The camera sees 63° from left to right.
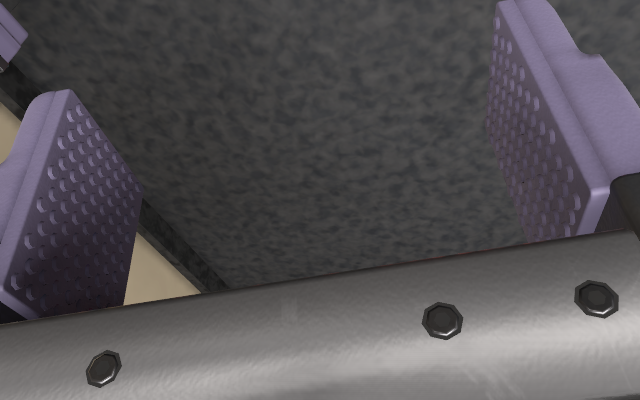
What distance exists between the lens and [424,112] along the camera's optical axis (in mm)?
1686

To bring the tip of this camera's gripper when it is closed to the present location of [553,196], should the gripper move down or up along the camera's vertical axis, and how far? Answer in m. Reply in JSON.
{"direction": "down", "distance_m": 0.022}

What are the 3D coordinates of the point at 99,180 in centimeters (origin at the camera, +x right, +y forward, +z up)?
(-5.3, 12.5, 0.5)

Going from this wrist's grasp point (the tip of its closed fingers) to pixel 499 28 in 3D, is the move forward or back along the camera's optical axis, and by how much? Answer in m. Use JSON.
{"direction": "back", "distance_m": 0.019}

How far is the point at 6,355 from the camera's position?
0.071 metres

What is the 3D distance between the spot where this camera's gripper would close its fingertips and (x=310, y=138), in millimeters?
1708

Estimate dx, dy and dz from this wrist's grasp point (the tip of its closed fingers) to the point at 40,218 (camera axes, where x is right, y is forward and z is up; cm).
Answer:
(-4.7, -2.8, -2.6)

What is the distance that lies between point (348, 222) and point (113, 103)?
999 mm

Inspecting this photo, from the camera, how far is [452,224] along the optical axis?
6.900 feet

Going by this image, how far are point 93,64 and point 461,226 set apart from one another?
1.469 m

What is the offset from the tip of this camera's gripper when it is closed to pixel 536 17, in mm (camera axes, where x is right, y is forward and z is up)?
(49, -27, 13)

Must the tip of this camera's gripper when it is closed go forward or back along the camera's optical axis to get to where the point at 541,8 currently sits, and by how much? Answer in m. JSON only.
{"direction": "back", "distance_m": 0.025}

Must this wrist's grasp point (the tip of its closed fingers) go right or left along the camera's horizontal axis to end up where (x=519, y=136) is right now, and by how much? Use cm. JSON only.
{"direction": "right", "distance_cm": 4.8}

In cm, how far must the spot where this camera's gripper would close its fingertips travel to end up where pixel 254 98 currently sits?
163.0

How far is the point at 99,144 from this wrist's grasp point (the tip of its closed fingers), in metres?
0.048

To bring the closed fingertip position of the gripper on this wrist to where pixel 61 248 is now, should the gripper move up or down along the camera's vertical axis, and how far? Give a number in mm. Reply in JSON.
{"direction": "down", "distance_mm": 32}

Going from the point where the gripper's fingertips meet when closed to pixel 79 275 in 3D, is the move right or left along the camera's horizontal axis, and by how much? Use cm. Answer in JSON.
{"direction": "left", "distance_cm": 4.4}

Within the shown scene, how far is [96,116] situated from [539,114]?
196.6cm

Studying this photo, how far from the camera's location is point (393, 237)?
2.210 m

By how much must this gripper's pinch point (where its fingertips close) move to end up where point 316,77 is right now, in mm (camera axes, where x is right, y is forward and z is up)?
(-4, 1497, 358)
